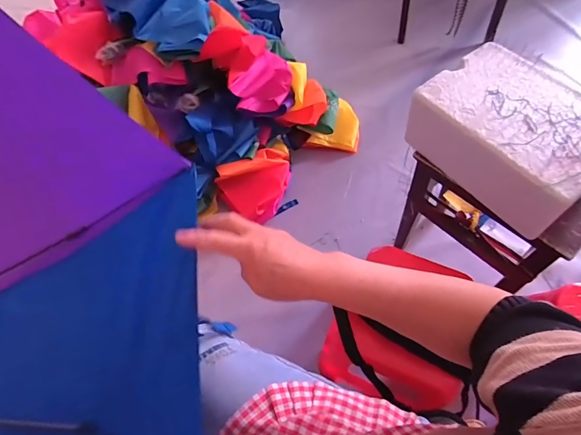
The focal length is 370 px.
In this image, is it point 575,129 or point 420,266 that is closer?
point 575,129

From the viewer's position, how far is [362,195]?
110.2cm

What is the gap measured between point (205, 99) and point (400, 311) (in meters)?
0.89

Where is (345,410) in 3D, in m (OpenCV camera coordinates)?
(0.068, 0.236, 0.448)

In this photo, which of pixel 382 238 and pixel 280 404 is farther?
pixel 382 238

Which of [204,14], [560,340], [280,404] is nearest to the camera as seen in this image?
[560,340]

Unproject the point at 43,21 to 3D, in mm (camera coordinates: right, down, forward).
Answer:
(-896, -717, 1440)

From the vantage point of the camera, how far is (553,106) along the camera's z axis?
21.11 inches

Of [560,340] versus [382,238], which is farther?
[382,238]

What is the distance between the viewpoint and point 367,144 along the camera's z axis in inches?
47.98

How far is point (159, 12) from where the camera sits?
1.04m

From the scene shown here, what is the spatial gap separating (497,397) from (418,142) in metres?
0.49

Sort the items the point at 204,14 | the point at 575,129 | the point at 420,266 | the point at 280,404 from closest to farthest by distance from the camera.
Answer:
the point at 280,404
the point at 575,129
the point at 420,266
the point at 204,14

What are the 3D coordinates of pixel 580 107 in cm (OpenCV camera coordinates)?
(47.0, -17.8, 56.1)

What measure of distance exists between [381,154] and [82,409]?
3.260 feet

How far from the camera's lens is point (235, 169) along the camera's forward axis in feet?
3.48

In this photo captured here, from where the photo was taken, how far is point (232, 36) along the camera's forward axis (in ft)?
3.07

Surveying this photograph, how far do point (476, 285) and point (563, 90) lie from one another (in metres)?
0.41

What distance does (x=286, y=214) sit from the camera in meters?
1.13

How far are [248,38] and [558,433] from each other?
40.79 inches

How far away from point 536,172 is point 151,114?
3.230 ft

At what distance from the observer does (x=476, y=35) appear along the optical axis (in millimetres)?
1263

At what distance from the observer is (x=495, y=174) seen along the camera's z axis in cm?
55.1
